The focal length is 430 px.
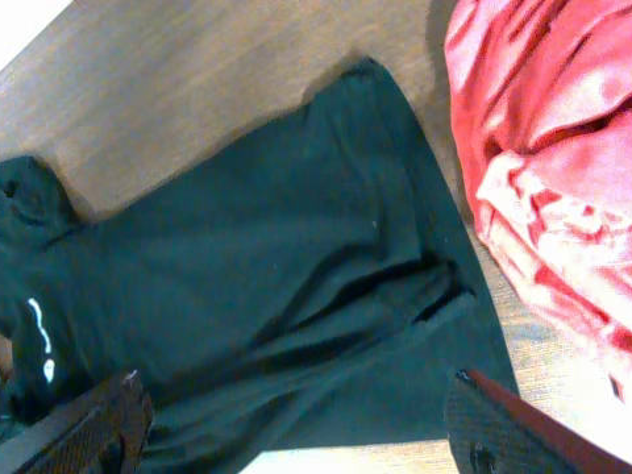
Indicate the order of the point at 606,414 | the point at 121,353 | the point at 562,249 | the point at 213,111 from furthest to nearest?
the point at 121,353
the point at 213,111
the point at 606,414
the point at 562,249

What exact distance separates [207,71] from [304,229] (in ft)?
0.520

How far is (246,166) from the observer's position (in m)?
0.348

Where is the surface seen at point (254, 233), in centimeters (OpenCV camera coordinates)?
(-5.1, -0.3, 35.1)

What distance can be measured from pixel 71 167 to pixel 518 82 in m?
0.412

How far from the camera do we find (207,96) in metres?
0.357

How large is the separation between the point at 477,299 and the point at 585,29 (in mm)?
165

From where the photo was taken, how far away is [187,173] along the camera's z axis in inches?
14.66

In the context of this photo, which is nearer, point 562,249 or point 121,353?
point 562,249

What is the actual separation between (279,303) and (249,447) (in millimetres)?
134

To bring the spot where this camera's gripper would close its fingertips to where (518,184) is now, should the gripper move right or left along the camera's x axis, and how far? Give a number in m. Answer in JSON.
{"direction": "right", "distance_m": 0.103}

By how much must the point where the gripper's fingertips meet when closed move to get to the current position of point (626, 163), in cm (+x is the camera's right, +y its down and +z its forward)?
(14.2, -6.7, 9.9)

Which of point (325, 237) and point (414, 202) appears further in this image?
point (325, 237)

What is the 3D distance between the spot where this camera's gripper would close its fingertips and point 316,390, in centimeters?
26.4

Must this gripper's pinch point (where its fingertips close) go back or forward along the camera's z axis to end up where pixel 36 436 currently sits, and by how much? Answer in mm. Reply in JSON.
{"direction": "back", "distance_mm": 34}

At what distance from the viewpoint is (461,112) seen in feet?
0.888

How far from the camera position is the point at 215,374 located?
14.73 inches

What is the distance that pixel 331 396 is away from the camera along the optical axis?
343 mm

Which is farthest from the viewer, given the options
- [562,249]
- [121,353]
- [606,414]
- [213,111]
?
[121,353]

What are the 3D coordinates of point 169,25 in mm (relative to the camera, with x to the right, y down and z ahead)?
(-128, -184, 364)

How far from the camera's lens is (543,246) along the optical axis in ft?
0.751

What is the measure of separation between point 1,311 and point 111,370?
0.169 meters

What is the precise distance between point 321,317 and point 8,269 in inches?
14.79

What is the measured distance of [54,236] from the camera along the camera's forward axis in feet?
1.426

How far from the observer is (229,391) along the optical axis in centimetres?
36.2

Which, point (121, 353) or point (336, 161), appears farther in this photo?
point (121, 353)

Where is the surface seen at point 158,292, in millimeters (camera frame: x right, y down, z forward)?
(-148, 53, 395)
